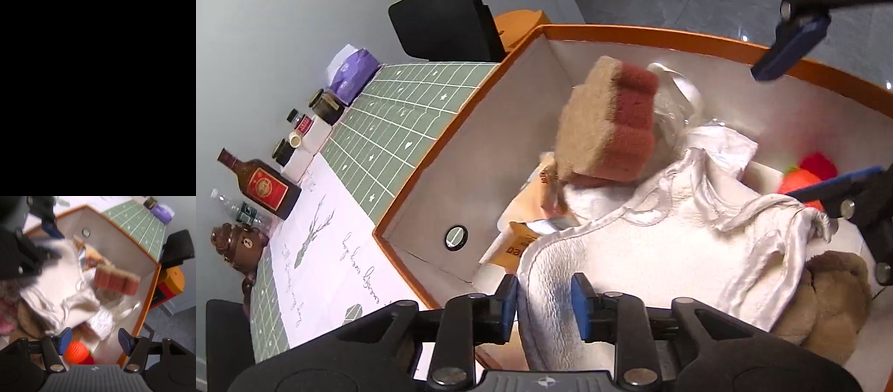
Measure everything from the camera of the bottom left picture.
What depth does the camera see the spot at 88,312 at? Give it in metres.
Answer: about 0.195 m
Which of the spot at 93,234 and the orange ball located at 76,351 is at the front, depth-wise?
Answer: the orange ball located at 76,351
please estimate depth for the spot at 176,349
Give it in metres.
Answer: about 0.068 m
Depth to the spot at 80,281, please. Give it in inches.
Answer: about 8.2 in
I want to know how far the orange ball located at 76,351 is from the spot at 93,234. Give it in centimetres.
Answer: about 24.6 cm
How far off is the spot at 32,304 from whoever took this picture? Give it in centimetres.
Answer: about 13.2 cm
